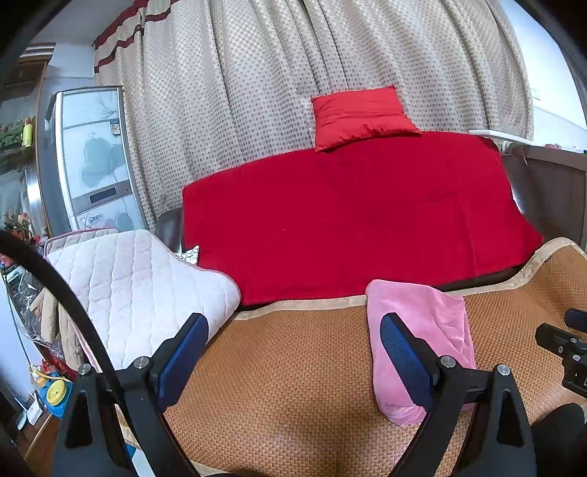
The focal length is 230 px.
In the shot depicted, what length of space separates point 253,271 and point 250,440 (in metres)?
0.521

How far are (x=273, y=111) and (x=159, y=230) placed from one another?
0.830m

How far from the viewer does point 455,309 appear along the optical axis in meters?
0.335

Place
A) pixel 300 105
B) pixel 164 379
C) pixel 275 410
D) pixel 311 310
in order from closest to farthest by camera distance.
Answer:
pixel 164 379
pixel 275 410
pixel 311 310
pixel 300 105

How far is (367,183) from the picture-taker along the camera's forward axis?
67.3 centimetres

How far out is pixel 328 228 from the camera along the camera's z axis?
696mm

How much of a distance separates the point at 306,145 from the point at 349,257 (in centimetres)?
54.2

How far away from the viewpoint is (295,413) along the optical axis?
31.6 centimetres

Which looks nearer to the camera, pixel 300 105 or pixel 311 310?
pixel 311 310

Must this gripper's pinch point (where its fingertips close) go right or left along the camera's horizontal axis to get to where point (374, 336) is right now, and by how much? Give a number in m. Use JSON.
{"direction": "right", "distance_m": 0.149}

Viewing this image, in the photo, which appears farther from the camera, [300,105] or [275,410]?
[300,105]

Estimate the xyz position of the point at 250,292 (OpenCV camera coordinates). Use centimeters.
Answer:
(-13.3, 13.2, 70.1)

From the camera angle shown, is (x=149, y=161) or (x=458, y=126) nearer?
(x=458, y=126)

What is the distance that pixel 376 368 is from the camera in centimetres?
30.5

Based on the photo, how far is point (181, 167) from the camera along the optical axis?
39.80 inches

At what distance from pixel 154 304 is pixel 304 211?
0.562 m

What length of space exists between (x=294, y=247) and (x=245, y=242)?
179mm

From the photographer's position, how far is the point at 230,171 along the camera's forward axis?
2.768 feet

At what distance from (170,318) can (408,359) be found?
1.982ft

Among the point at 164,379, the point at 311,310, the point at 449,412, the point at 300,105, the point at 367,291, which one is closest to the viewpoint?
the point at 449,412

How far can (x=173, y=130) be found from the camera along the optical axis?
0.927 metres

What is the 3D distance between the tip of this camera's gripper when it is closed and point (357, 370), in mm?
338

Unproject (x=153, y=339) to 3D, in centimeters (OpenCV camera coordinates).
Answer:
(-35.2, 22.3, 45.8)

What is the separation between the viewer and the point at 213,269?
77.3cm

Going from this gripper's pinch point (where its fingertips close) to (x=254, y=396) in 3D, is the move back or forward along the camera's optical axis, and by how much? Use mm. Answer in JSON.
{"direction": "forward", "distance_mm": 234}

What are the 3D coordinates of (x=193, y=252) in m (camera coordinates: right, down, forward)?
(-0.390, 0.004, 0.824)

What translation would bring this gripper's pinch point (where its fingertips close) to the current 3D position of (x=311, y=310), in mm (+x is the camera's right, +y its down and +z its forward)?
(52, 126, 470)
